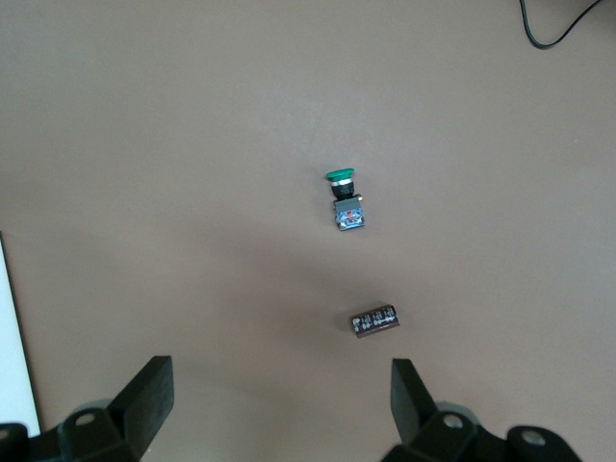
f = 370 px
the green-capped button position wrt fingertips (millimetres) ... 61 to the right, then 62 up, then 333 forward
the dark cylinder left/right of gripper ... right
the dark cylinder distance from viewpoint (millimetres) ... 511
